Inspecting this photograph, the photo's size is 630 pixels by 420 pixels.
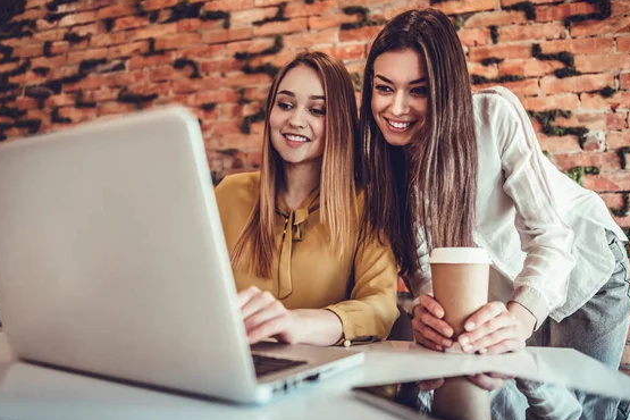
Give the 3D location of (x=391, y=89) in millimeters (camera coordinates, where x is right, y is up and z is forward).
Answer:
(188, 299, 1348)

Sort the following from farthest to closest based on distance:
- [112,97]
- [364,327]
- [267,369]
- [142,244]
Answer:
1. [112,97]
2. [364,327]
3. [267,369]
4. [142,244]

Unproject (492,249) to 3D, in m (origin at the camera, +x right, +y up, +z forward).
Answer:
(0.45, -0.10, 1.41)

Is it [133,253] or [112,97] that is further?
[112,97]

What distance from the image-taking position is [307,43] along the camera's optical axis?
2468 mm

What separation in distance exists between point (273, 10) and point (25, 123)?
1487 mm

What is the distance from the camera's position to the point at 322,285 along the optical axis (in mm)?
1307

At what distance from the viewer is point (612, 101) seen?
213cm

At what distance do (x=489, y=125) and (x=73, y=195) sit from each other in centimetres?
106

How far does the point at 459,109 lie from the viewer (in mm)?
1284

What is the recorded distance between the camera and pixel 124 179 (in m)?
0.46

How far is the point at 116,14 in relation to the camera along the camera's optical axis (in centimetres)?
279

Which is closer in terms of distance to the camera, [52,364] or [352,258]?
[52,364]

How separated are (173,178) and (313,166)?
43.2 inches

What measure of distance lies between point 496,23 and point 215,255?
214cm

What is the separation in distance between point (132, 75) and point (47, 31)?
2.08 ft

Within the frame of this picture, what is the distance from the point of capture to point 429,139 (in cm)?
126

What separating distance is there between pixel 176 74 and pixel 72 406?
237cm

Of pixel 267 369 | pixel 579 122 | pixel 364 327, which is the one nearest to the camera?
pixel 267 369

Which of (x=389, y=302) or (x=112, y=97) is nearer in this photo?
(x=389, y=302)

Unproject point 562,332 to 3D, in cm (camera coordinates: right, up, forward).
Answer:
(68, -33, 150)

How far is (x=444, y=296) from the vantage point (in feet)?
2.77

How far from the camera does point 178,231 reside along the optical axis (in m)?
0.44
